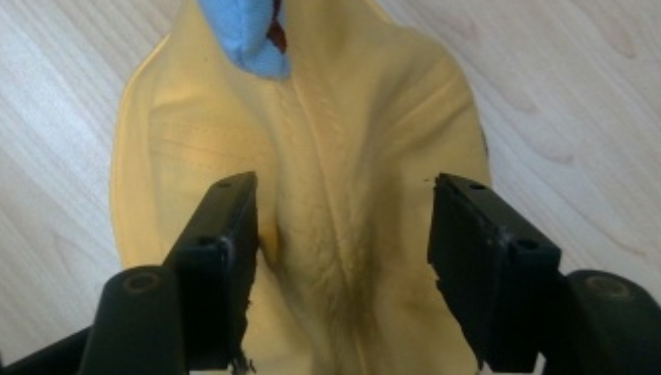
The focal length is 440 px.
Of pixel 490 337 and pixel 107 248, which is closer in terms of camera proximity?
pixel 490 337

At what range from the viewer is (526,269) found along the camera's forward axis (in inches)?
2.93

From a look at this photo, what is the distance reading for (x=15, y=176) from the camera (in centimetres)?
20.1

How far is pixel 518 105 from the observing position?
0.754 ft

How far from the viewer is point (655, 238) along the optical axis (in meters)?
0.245

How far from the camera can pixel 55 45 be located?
7.85 inches

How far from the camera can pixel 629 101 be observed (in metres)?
0.237

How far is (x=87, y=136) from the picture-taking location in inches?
8.03

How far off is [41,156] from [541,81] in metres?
0.252

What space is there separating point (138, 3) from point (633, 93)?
0.254 m

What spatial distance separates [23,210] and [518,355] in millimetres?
222

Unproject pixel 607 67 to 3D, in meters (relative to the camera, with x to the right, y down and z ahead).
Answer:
(0.142, -0.062, 0.234)

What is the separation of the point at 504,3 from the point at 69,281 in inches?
10.16

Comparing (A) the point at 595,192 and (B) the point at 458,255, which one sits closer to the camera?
(B) the point at 458,255

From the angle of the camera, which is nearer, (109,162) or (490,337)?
(490,337)

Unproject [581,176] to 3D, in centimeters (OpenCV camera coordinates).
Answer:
(13.0, -0.6, 23.7)

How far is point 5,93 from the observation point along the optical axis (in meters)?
0.198

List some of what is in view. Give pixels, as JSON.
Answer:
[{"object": "hat", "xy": [319, 251]}]
